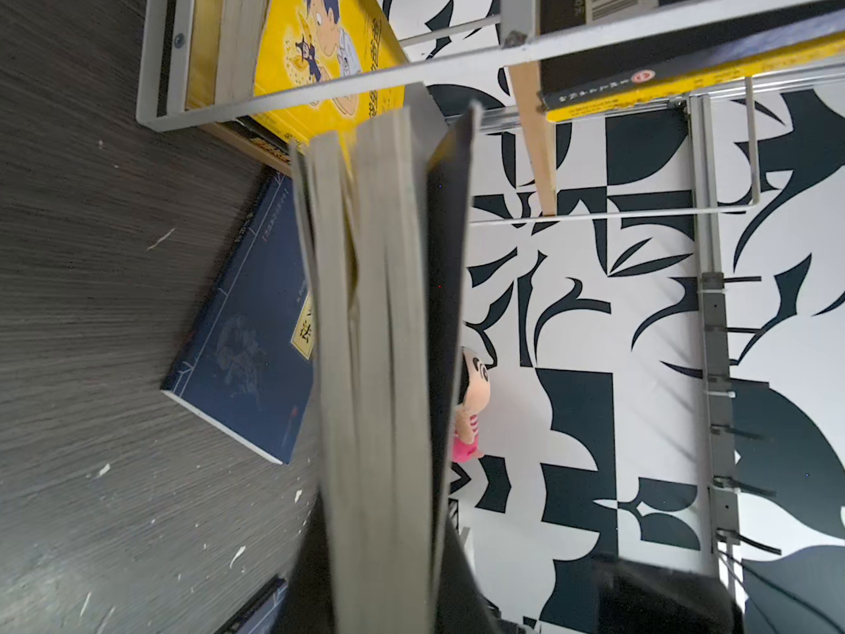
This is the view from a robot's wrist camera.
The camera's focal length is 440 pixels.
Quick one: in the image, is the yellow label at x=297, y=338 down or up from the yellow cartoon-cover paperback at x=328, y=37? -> Down.
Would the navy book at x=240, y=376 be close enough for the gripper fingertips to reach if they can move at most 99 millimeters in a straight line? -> No.
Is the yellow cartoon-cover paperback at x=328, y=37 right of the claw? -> No.
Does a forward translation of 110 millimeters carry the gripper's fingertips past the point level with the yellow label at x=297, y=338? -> No.
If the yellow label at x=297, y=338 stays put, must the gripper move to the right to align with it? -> No.
